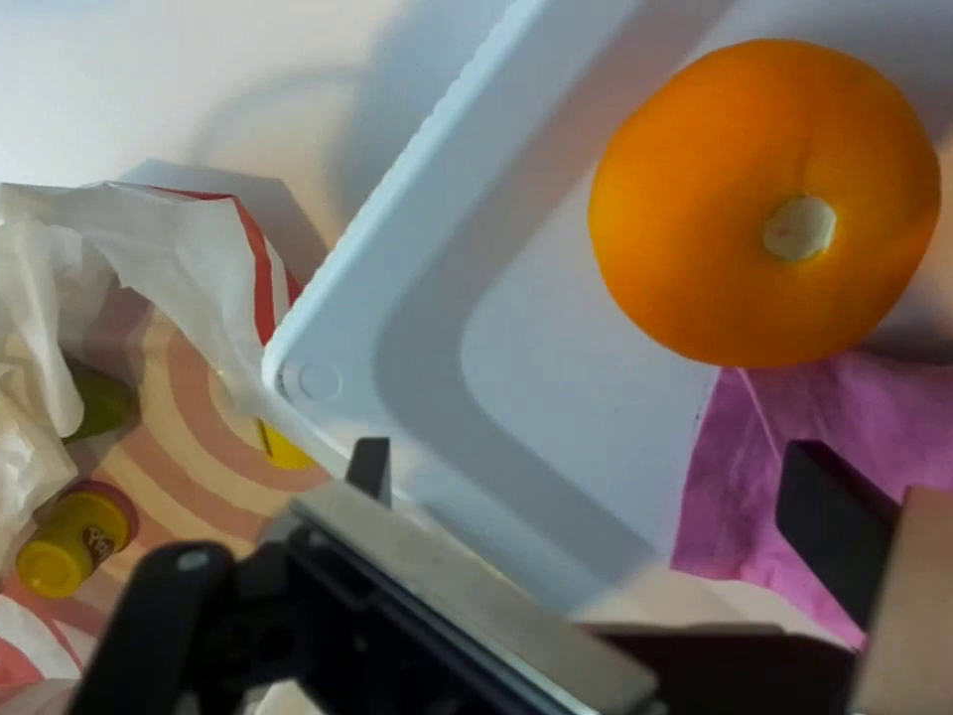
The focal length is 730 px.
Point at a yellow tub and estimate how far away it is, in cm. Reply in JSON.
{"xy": [75, 540], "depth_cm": 41.3}
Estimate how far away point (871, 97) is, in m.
0.14
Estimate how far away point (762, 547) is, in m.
0.23
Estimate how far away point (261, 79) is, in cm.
34.0
